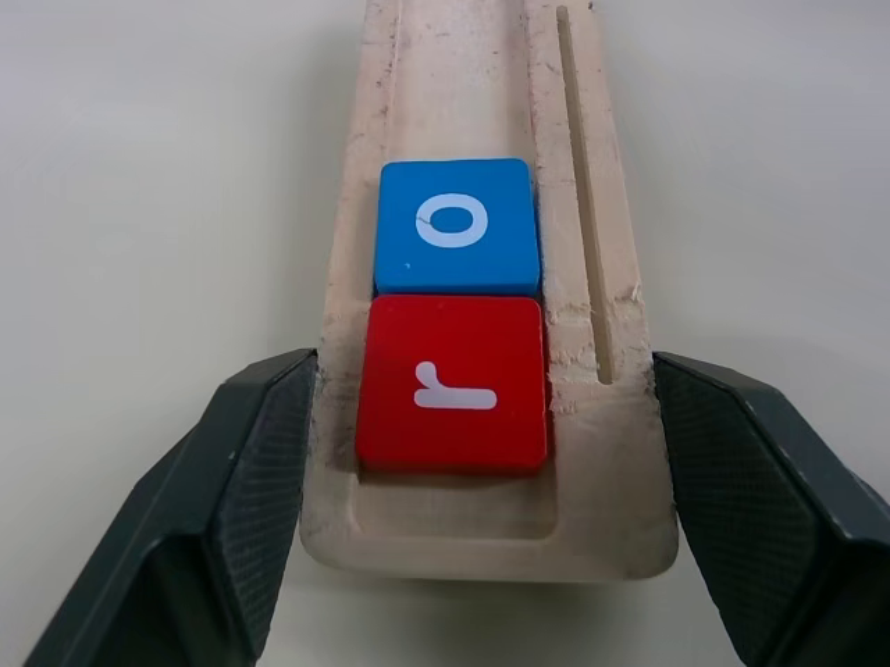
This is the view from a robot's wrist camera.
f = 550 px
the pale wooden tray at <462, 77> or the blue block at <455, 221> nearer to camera blue block
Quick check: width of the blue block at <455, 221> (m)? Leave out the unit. 0.030
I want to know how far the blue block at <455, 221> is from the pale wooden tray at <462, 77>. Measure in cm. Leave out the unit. 5.1
